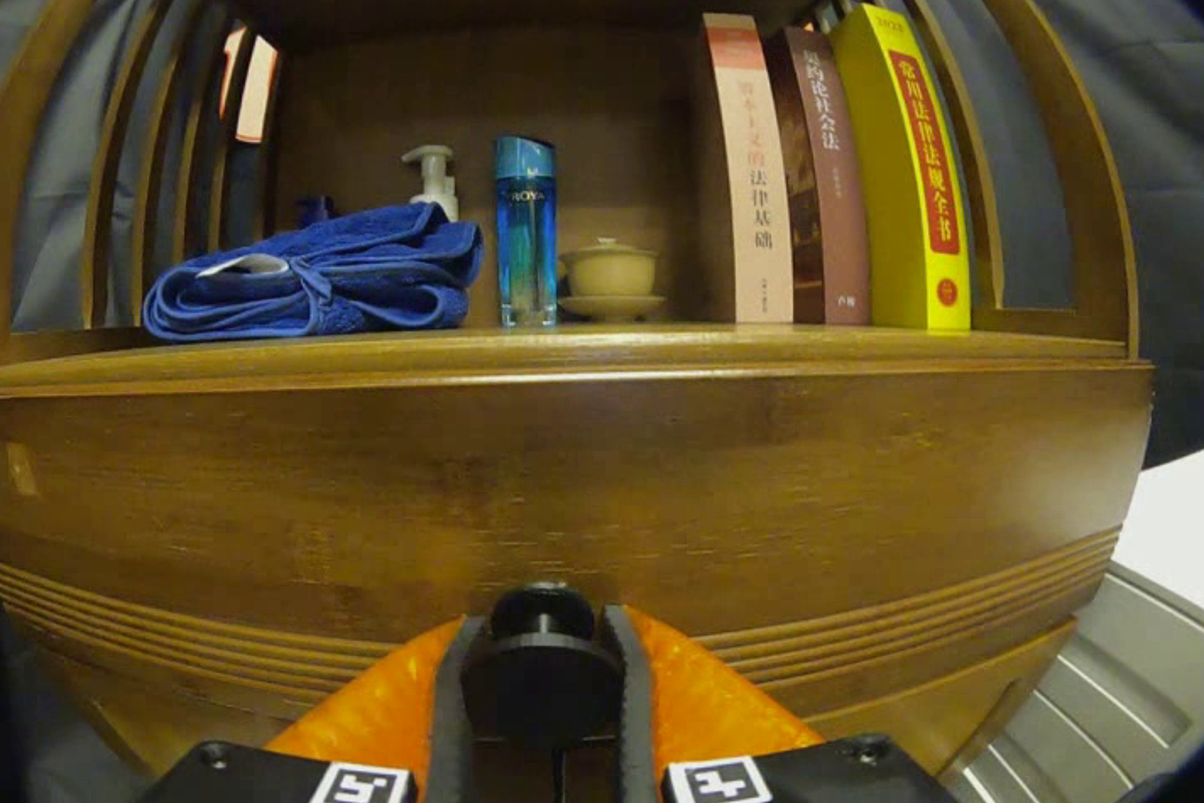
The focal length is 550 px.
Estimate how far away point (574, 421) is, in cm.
14.1
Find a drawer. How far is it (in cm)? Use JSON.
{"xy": [541, 502], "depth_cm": 14.5}
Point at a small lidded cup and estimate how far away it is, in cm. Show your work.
Location: (611, 274)
Opposite edges: (564, 279), (656, 282)
Size in pixels = √((656 - 564)² + (282 - 279)²) = 92 px
Physical size ≈ 7.5 cm
Distance from the camera = focal length · physical size / size in pixels = 550 · 7.5 / 92 = 44.8 cm
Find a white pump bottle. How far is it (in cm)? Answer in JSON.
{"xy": [435, 181], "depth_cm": 46.3}
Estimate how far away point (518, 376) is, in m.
0.140
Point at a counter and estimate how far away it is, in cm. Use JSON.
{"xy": [541, 355], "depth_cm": 14.2}
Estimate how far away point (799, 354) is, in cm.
14.0
